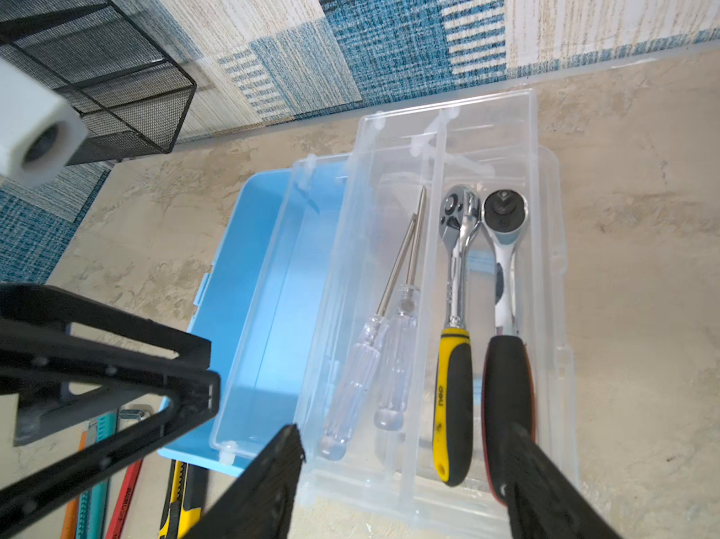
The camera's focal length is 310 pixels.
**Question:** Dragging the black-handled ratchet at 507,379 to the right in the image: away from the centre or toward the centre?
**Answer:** Away from the centre.

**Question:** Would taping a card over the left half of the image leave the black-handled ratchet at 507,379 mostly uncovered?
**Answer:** Yes.

